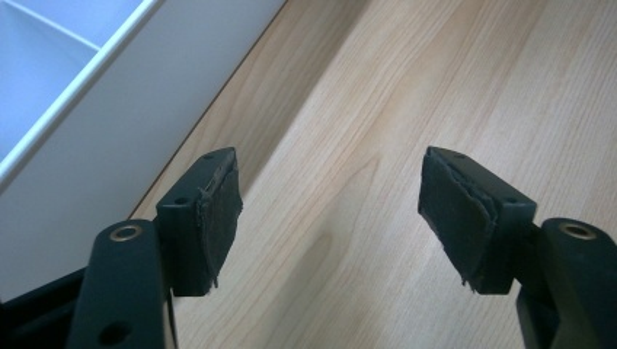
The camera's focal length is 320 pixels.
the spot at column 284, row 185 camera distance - 6 in
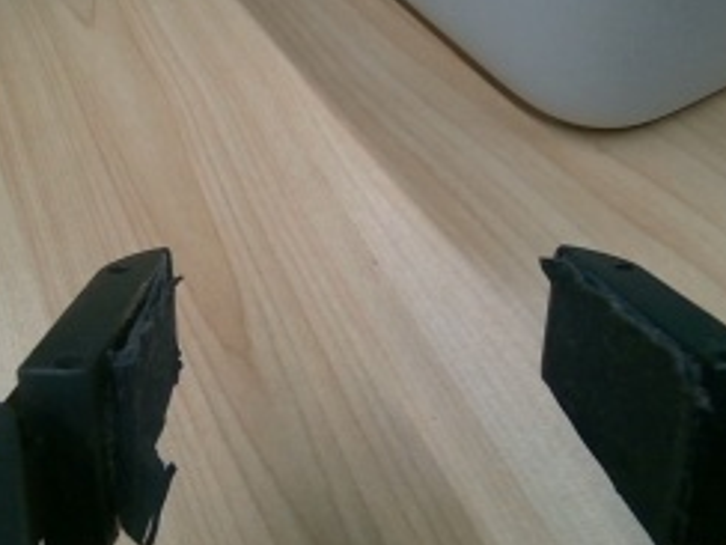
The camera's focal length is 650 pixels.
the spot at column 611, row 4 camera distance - 6 in
